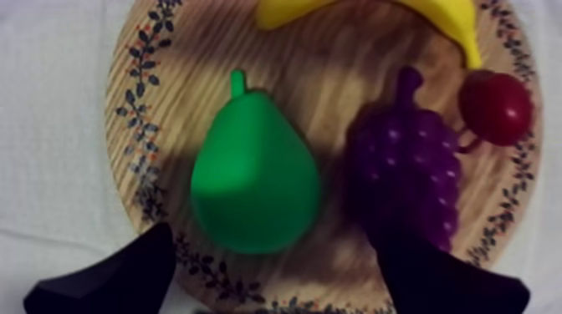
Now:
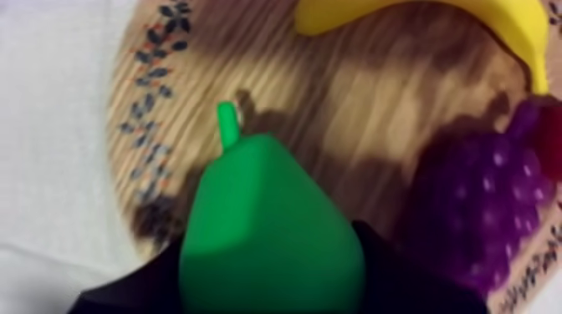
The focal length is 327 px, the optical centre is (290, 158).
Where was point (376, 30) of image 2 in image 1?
[324, 23]
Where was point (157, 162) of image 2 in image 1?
[147, 138]
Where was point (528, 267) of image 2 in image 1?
[485, 228]
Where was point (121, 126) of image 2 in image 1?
[117, 110]
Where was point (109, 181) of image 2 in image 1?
[105, 160]
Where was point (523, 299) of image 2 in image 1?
[486, 257]
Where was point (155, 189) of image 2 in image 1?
[146, 162]
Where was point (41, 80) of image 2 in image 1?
[44, 77]
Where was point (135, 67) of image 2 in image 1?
[129, 60]
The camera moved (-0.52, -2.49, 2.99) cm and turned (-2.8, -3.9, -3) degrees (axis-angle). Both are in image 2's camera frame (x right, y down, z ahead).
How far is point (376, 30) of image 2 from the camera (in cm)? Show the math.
In image 1: (324, 23)
Lens distortion: too large to triangulate
Depth by eye ~ 14.2 cm
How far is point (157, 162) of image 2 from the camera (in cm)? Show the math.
In image 1: (147, 138)
Lens distortion: too large to triangulate
Depth by eye ~ 14.4 cm
